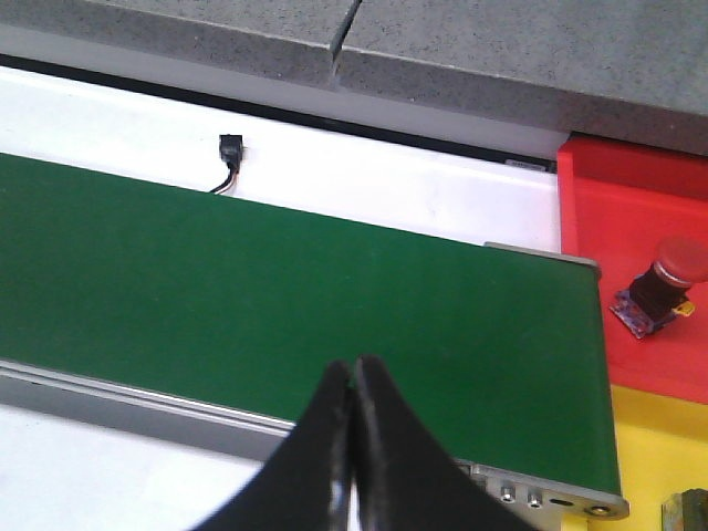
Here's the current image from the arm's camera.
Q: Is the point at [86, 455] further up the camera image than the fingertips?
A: no
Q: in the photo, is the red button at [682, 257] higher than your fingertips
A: yes
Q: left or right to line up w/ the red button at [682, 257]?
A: right
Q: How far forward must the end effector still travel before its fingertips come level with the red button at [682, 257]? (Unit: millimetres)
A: 246
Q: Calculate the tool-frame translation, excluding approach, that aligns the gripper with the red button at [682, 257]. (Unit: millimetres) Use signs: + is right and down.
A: (216, 60)
